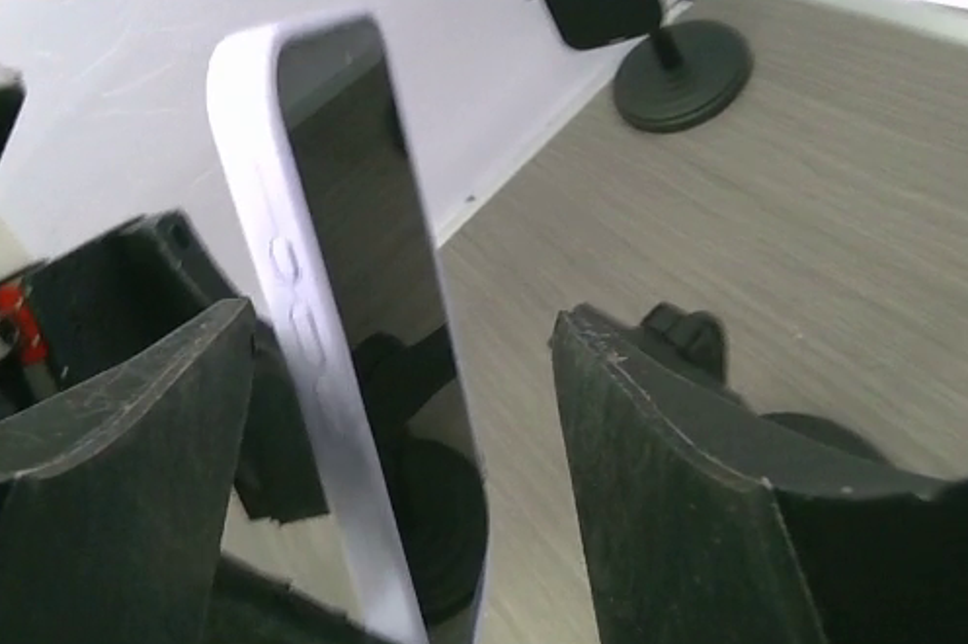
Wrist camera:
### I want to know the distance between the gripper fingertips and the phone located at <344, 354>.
19mm

